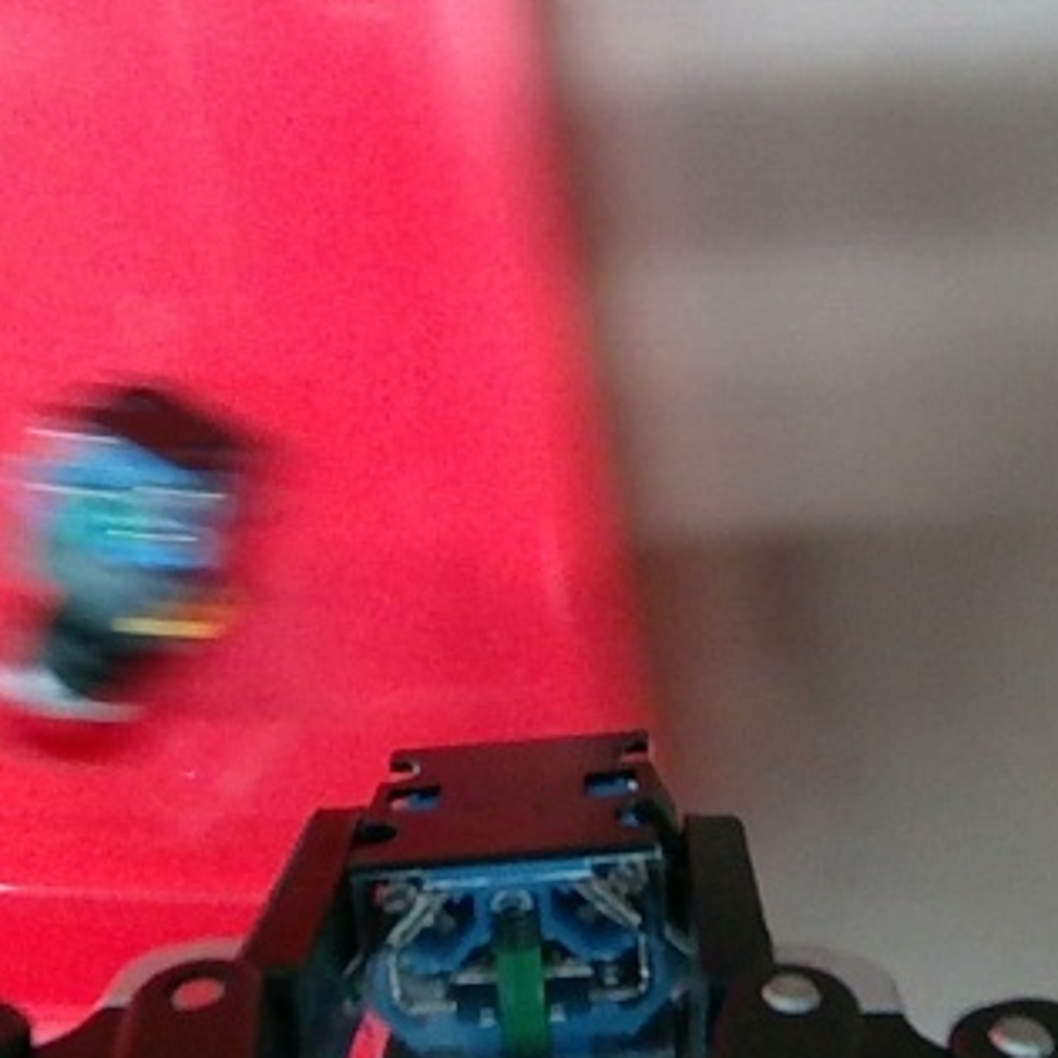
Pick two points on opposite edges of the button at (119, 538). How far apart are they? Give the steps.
True size: about 7.7 cm
Edges: (77, 720), (155, 386)
Size in the image = sqrt((155 - 77)^2 + (720 - 386)^2) = 343 px
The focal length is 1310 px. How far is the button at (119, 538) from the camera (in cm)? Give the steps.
Depth = focal length * true size / size in the image = 1310 * 7.7 / 343 = 29.4 cm
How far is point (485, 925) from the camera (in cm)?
14.2
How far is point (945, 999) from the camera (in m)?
0.288
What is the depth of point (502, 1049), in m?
0.141
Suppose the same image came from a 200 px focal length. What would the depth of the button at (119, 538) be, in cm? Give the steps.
Depth = focal length * true size / size in the image = 200 * 7.7 / 343 = 4.5 cm
